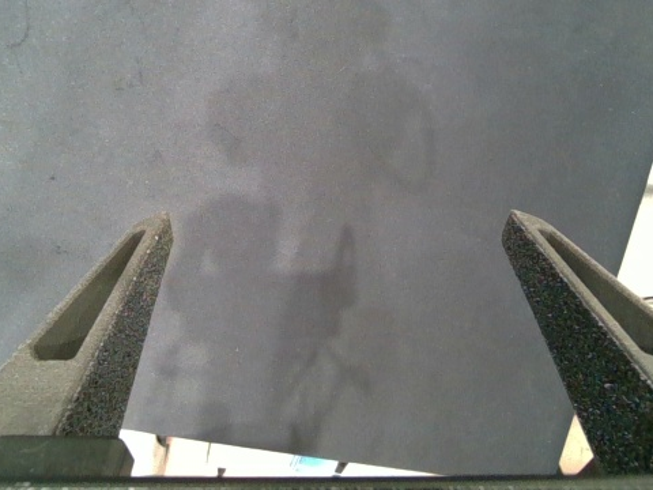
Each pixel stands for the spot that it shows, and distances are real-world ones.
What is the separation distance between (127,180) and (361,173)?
15.8 cm

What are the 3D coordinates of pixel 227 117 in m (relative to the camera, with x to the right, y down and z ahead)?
(-0.066, -0.084, 0.289)

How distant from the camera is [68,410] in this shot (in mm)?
66

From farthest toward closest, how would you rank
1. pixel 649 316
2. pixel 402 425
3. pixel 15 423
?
pixel 402 425 > pixel 649 316 > pixel 15 423

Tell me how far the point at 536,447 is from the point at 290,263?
26.0 centimetres

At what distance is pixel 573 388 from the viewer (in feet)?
0.321

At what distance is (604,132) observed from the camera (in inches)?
13.90

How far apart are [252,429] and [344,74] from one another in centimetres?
26.1

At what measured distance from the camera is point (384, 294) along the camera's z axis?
1.082 feet

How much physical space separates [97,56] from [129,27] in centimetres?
2.7

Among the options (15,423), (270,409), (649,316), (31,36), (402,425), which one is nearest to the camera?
(15,423)

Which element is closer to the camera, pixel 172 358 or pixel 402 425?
pixel 172 358

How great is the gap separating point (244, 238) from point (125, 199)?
0.082 m

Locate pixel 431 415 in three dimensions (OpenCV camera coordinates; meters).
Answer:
(0.082, 0.134, 0.351)

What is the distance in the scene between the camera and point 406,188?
1.060ft

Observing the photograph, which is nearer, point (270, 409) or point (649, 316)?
point (649, 316)

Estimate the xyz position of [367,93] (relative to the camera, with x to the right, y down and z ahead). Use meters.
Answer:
(0.028, -0.105, 0.308)

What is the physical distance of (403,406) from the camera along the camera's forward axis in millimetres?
344

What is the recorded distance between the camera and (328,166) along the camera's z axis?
1.012 feet

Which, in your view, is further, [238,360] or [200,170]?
[238,360]

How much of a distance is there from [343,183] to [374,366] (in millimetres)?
139

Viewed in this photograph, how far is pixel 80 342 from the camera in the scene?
0.264 feet

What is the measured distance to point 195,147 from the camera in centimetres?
28.6
